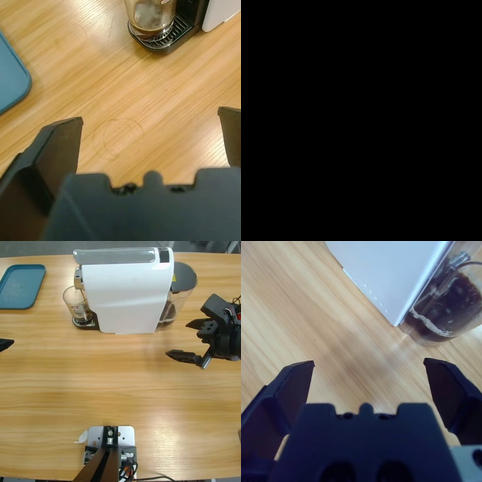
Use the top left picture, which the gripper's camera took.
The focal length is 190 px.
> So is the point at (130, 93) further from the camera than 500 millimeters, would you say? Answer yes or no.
No.
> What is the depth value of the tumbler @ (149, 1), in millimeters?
226 millimeters.
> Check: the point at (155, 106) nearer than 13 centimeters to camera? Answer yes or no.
No.
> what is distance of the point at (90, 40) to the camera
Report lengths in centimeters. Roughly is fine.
34 centimeters.
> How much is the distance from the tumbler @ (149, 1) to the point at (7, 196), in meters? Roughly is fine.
0.23 meters.
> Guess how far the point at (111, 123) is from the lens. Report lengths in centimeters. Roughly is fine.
29 centimeters.
